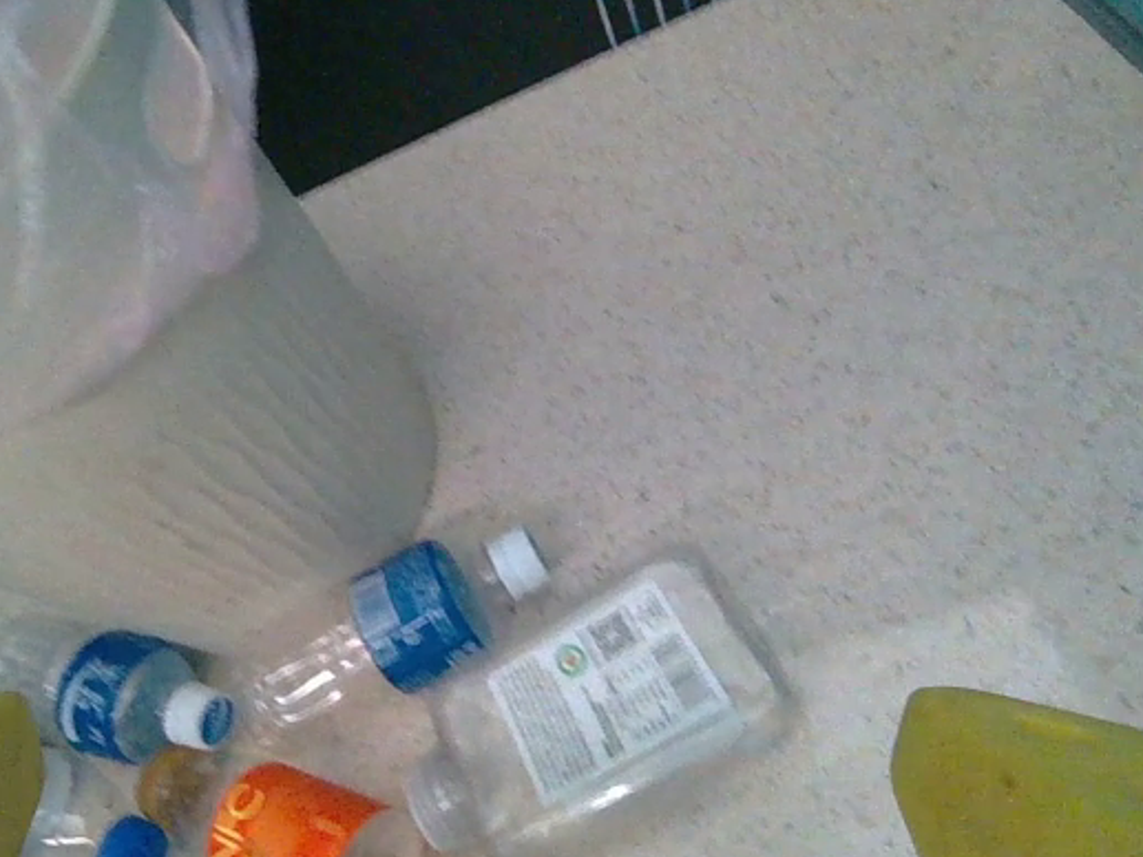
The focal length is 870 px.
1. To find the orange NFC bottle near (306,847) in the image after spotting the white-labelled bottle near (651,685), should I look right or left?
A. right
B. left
B
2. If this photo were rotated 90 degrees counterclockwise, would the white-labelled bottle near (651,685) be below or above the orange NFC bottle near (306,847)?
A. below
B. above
B
